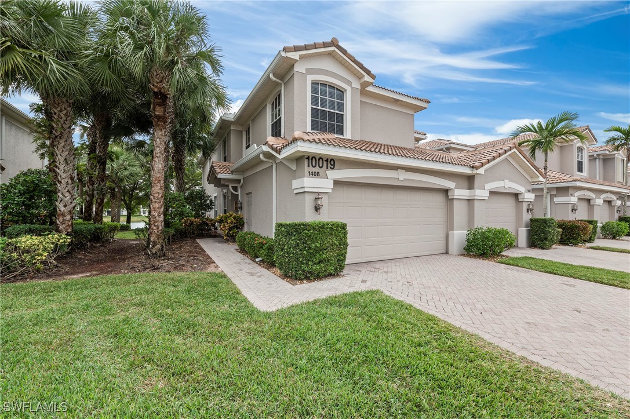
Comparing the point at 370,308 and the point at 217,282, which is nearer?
the point at 370,308

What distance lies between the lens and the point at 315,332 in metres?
4.02

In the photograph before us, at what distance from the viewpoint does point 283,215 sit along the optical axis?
29.7 feet

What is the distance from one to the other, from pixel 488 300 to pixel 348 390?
4.33m

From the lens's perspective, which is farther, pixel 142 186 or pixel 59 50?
pixel 142 186

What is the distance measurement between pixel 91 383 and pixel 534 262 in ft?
38.9

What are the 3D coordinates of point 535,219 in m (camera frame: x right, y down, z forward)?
(10.61, 0.50, 13.02)

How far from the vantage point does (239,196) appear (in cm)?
1537

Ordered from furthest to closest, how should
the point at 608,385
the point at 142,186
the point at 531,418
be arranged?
the point at 142,186
the point at 608,385
the point at 531,418

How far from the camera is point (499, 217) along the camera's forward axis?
40.9 feet

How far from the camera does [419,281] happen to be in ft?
23.0

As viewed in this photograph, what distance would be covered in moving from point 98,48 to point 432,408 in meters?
12.1

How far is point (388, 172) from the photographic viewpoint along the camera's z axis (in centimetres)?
923

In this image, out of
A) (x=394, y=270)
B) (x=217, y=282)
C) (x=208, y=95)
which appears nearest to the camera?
(x=217, y=282)

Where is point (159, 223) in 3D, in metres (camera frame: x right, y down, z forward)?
(-5.36, 0.48, 9.33)

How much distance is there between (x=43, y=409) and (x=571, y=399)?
518cm

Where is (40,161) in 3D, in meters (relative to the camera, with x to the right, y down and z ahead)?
(-17.25, -2.98, 16.97)

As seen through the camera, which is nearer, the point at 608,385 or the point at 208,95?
the point at 608,385

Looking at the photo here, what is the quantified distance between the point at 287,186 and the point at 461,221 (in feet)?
24.2

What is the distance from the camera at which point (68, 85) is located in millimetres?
8438

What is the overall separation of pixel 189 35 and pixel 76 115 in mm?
6574

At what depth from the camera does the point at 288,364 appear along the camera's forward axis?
325 centimetres

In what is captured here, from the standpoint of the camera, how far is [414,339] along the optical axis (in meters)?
3.81
